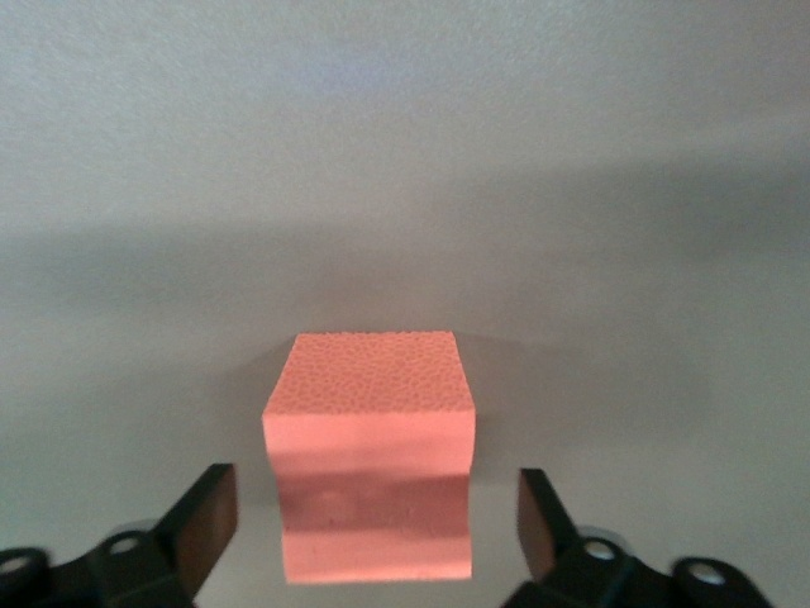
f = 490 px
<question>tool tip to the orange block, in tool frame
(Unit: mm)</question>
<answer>left 0 / up 26 / back 27</answer>
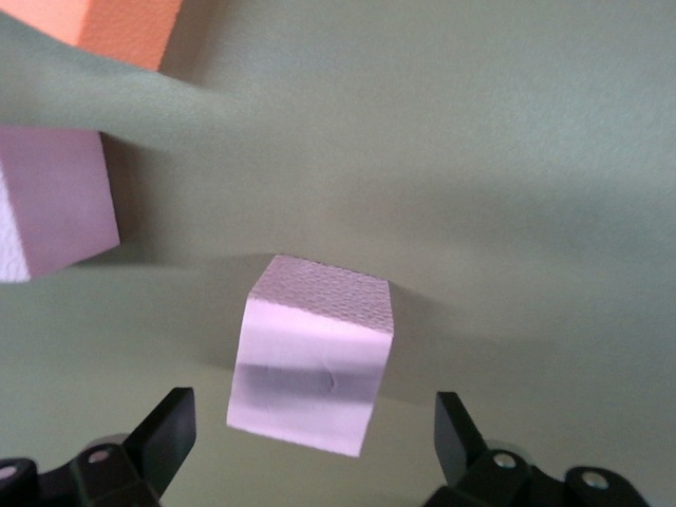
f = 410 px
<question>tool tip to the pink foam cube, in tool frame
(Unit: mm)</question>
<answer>left 1 / up 18 / forward 0</answer>
